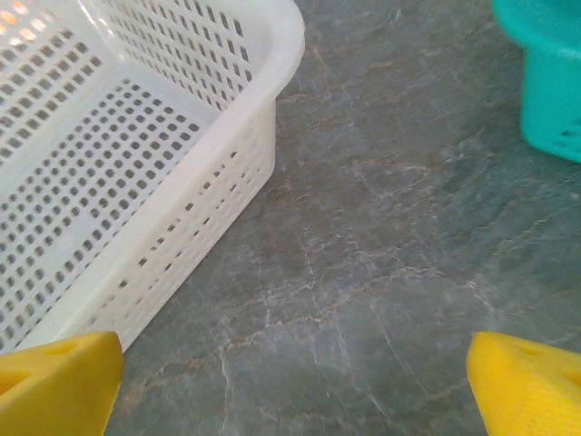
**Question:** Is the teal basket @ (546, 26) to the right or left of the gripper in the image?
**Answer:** right

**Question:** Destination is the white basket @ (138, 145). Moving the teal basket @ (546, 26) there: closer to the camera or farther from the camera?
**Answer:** farther

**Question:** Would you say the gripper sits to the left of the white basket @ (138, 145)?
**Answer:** no

